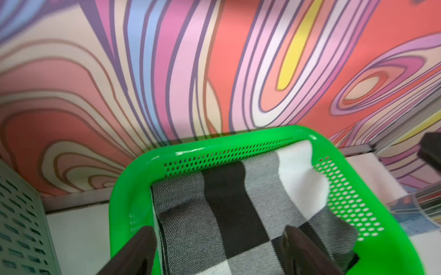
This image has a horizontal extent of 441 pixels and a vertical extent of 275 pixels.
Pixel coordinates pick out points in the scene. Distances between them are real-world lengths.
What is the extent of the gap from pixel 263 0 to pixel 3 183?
33.3cm

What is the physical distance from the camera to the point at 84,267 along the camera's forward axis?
0.775 ft

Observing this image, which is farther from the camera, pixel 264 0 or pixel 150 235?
pixel 264 0

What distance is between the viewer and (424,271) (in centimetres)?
25.0

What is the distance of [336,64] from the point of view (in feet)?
0.935

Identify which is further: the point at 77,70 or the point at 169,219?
the point at 169,219

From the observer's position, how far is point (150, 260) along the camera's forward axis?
3.66 inches

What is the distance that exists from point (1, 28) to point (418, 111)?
76.0 cm

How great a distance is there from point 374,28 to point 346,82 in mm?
86

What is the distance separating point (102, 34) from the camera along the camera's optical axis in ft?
0.535

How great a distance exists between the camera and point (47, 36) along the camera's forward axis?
5.99 inches

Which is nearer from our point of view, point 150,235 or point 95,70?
point 150,235

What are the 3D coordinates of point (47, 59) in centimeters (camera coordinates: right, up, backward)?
(-16.0, 6.8, -16.4)

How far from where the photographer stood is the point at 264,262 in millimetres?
269

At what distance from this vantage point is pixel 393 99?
0.421 meters

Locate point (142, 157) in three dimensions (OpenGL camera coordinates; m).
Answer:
(-0.109, -0.026, -0.252)

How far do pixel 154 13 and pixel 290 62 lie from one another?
182mm

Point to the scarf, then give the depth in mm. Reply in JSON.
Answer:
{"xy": [228, 205], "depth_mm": 305}
